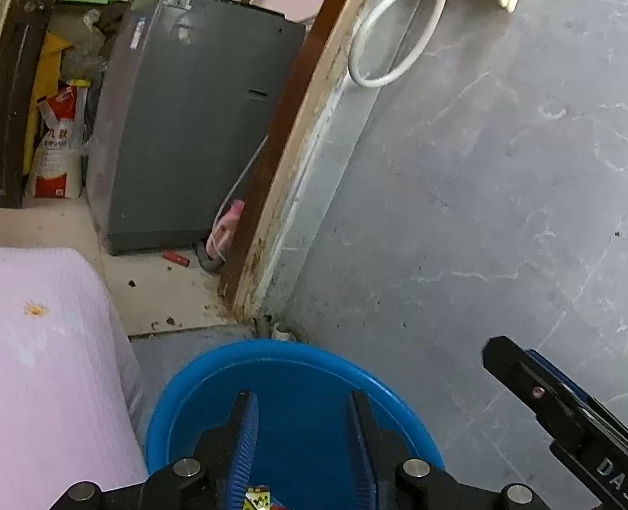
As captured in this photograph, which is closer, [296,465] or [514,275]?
[296,465]

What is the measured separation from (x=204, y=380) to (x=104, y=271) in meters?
0.89

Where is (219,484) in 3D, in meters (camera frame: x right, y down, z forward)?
(-0.023, 0.054, 0.069)

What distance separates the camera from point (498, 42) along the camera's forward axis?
0.55m

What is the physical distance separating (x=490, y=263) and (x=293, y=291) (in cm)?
58.9

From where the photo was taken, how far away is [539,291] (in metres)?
0.52

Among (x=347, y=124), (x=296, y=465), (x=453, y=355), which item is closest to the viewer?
(x=296, y=465)

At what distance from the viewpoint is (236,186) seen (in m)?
1.15

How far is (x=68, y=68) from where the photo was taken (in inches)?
42.17

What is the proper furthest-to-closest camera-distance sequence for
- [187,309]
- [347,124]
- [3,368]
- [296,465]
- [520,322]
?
[187,309] > [347,124] > [520,322] > [296,465] > [3,368]

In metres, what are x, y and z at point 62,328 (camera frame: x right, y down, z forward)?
(-0.141, 0.036, 0.158)

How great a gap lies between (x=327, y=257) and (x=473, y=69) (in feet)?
1.93

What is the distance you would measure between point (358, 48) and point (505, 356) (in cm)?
61.3

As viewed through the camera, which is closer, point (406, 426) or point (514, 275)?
point (406, 426)

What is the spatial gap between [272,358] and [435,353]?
0.45 meters

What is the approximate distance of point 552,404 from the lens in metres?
0.11

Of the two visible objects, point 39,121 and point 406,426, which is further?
point 39,121

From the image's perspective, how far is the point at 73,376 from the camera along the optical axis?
0.14 metres

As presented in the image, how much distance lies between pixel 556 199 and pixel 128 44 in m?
1.18

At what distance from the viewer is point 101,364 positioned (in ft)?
0.53

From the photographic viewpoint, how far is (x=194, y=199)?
3.679ft

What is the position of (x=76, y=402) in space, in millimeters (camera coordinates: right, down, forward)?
(-110, 64, 126)

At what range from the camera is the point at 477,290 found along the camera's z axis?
23.97 inches
